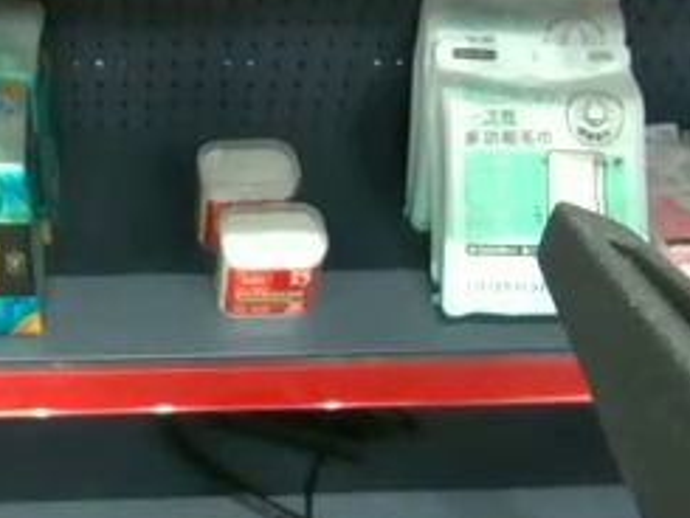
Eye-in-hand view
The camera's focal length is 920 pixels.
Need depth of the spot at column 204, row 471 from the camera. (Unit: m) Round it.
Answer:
around 1.08 m
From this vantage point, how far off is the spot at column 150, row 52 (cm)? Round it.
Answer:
around 86 cm
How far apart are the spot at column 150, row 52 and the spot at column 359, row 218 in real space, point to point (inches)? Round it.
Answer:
around 10 in
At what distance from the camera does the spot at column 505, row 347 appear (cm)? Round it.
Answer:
around 81 cm
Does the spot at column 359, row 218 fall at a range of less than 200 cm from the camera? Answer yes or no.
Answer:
yes
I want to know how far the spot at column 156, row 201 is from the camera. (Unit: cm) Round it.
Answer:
around 86 cm
